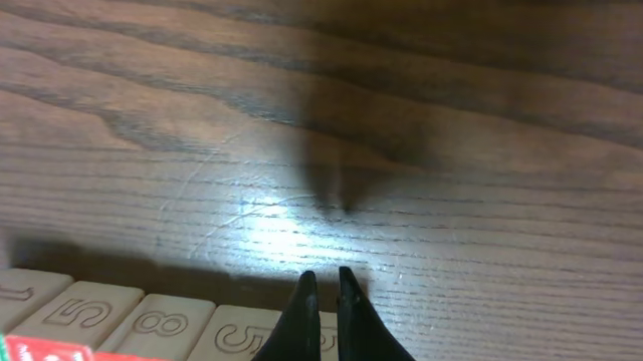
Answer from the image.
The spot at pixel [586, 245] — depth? approx. 4.3 inches
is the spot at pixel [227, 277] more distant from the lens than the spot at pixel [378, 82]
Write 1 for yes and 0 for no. 1
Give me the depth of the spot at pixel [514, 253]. approx. 4.5 inches
